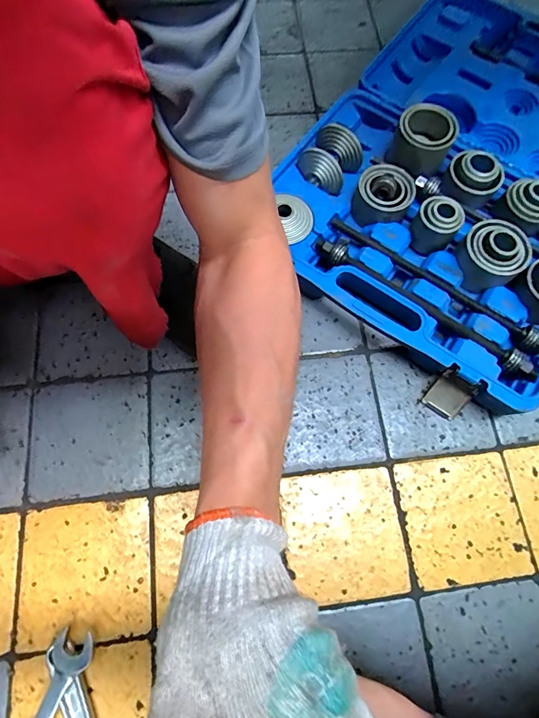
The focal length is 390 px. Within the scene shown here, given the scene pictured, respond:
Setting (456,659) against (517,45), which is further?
(517,45)

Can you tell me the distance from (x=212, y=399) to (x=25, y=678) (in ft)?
1.386

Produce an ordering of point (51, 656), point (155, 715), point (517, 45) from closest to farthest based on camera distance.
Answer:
point (155, 715)
point (51, 656)
point (517, 45)

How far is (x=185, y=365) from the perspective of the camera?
556 millimetres

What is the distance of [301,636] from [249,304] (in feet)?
0.673

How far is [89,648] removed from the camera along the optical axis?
1.391 ft

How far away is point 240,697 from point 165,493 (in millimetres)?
355

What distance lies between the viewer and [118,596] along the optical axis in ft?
1.507

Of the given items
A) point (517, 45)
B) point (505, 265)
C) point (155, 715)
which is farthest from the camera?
point (517, 45)

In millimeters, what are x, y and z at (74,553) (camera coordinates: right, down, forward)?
(-234, 234, 472)

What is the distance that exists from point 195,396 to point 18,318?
283mm

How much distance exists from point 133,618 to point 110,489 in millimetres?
148

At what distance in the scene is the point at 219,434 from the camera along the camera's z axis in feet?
0.847

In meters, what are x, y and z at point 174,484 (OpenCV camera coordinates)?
(-0.122, 0.161, 0.503)

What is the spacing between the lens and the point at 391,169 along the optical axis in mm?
596

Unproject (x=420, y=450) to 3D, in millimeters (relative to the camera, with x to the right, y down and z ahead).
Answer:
(203, 124, 529)

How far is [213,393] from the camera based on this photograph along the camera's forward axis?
28.0cm

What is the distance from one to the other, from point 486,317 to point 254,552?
1.606 ft

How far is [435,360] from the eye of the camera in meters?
0.517

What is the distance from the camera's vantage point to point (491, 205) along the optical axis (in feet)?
2.118

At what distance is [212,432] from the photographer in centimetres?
26.4

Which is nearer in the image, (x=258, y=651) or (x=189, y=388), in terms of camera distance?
(x=258, y=651)

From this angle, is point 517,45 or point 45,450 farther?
point 517,45
